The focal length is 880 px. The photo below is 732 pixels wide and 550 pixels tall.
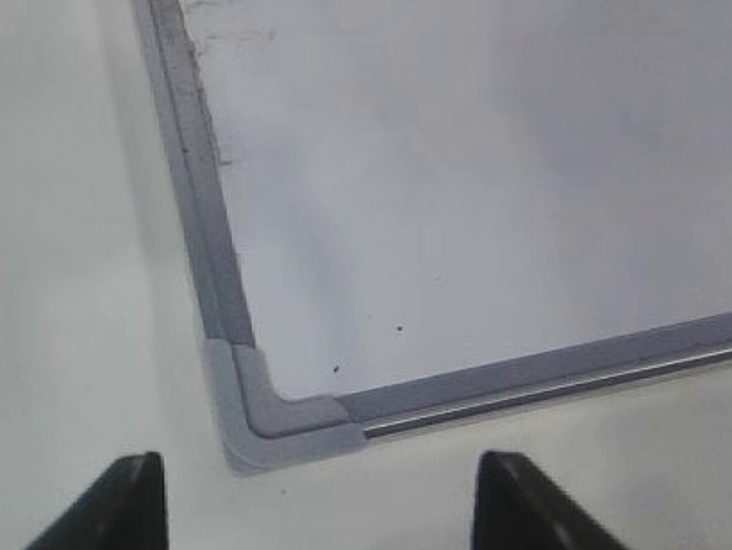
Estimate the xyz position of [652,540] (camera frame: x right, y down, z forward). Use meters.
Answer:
(0.098, 0.091, 0.310)

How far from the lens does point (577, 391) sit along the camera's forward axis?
317 millimetres

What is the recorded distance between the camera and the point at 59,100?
13.12 inches

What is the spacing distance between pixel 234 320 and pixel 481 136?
0.120 meters

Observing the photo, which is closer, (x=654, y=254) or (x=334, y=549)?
(x=334, y=549)

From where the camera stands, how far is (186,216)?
32.2 centimetres

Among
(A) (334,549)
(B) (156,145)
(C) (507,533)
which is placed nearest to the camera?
(C) (507,533)

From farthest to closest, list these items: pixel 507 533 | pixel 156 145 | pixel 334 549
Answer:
pixel 156 145 > pixel 334 549 > pixel 507 533

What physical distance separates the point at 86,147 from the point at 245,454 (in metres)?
0.132

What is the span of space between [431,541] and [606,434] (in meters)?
0.074

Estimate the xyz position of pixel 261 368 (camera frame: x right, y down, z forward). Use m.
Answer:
(-0.037, 0.033, 0.305)

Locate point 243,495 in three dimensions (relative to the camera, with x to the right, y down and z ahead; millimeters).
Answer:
(-42, 75, 297)

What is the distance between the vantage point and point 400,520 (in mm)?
302

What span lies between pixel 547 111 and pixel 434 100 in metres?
0.044

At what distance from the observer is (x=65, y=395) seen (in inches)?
11.82

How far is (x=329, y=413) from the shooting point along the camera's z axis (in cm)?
30.1

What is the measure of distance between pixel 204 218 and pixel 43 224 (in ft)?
0.194

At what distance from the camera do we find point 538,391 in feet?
1.031

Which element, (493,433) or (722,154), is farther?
(722,154)

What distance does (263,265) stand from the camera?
0.319 metres

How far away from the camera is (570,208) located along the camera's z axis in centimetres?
34.0

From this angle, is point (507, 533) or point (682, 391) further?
point (682, 391)

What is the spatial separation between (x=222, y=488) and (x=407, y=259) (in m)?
0.106
